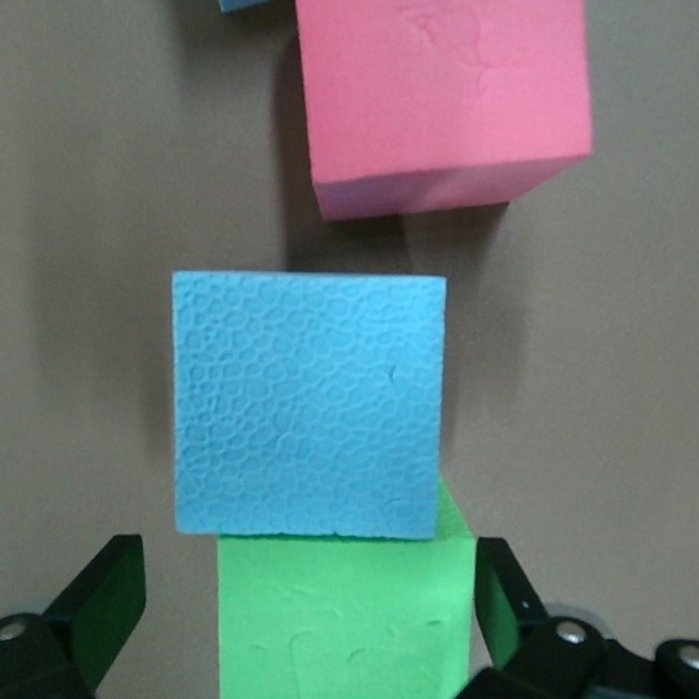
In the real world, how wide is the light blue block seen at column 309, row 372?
2.3 in
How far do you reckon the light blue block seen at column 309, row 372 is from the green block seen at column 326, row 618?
2.3 in
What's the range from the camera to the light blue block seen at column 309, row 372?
4.8 in
